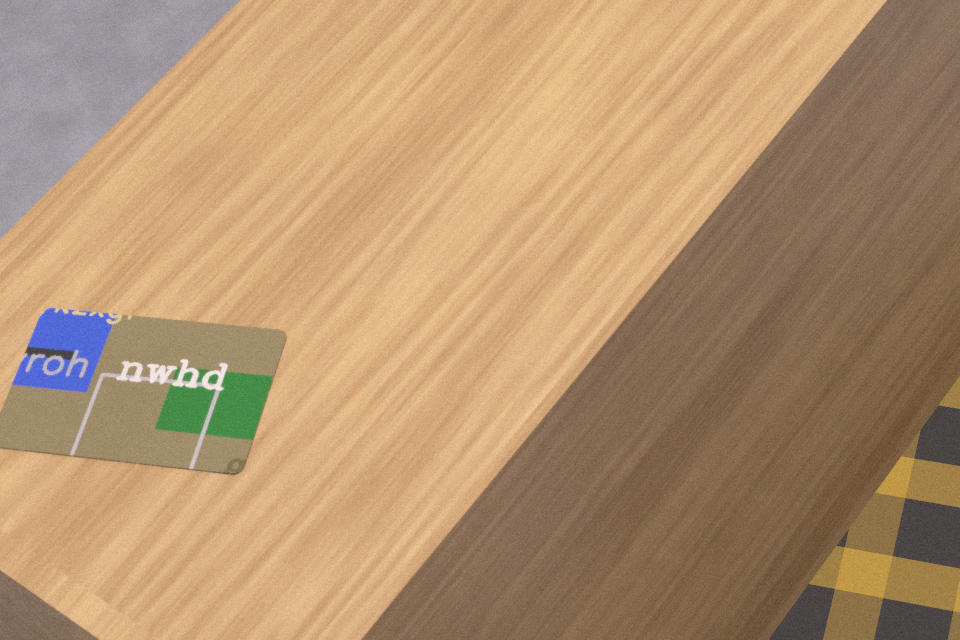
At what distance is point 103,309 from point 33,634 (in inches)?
4.26

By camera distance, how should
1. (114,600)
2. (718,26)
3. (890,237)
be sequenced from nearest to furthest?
1. (114,600)
2. (718,26)
3. (890,237)

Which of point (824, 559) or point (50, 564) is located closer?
point (50, 564)

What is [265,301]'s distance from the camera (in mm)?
685

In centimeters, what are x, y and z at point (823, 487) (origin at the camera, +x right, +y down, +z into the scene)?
(14.4, 7.0, 89.0)

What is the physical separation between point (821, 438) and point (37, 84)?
149.4cm

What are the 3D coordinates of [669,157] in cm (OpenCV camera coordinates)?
(6.2, -5.3, 69.2)

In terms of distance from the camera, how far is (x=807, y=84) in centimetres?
70.1

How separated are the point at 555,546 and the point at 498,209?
11.1cm

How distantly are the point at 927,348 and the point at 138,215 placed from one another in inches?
14.81

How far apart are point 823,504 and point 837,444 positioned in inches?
1.31

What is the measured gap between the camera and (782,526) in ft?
2.851

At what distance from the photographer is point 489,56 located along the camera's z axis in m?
0.732

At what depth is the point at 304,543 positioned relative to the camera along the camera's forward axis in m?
0.629

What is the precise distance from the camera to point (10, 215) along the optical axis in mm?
2098

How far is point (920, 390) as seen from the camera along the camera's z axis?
3.090 feet

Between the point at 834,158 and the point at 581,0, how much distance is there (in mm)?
104

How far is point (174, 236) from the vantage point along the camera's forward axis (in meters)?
0.707

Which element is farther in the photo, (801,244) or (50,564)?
(801,244)

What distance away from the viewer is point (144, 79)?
217.7cm

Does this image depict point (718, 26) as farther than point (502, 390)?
Yes

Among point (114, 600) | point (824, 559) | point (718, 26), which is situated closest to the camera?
point (114, 600)

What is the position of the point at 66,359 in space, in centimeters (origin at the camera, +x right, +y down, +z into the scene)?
(-13.3, 1.3, 68.3)
